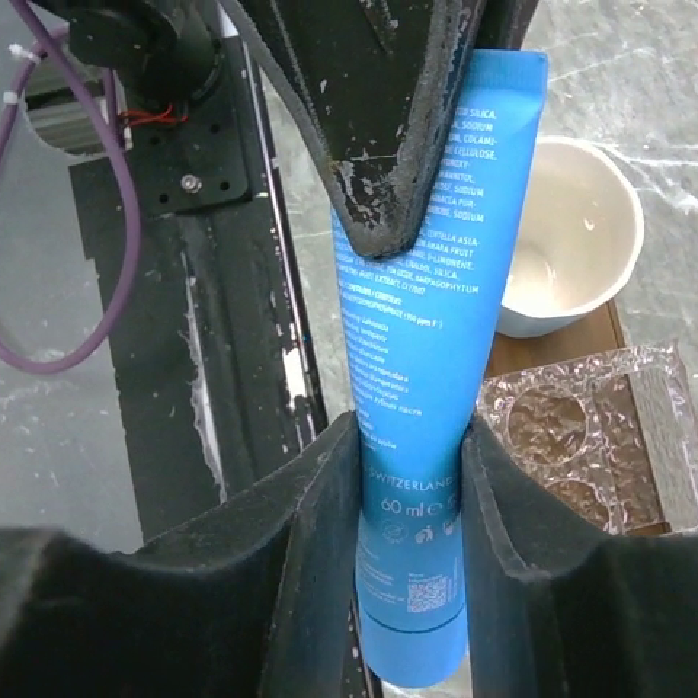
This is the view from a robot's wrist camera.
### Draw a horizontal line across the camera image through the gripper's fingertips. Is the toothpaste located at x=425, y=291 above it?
Yes

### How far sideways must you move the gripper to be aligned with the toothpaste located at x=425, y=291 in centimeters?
Right 0.4 centimeters

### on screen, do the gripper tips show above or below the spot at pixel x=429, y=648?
Above

